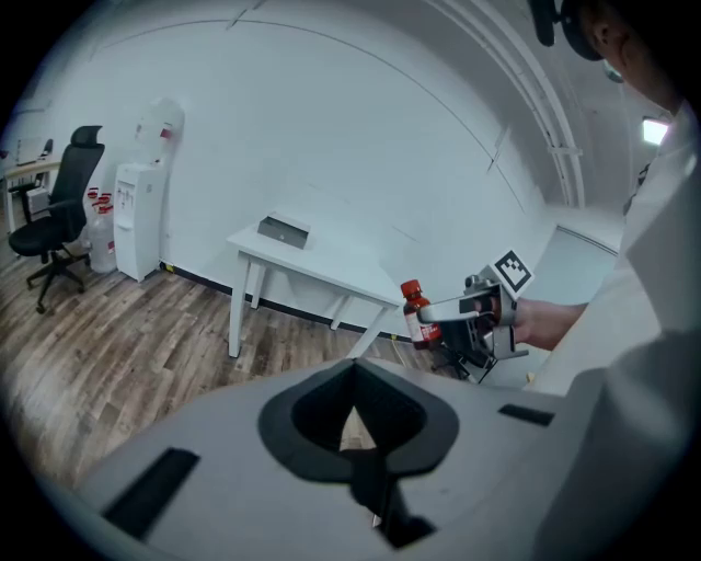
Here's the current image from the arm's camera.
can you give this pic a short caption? hand-held gripper at work in an office
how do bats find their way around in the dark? many bats use echolocation, listening for the echoes of their own calls.
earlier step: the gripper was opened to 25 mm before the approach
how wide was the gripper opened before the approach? 25 mm
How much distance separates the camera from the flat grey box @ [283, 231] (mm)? ~697 mm.
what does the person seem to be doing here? moving a bottle with a gripper
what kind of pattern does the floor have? wood grain planks
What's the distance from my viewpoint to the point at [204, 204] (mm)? ~867 mm.
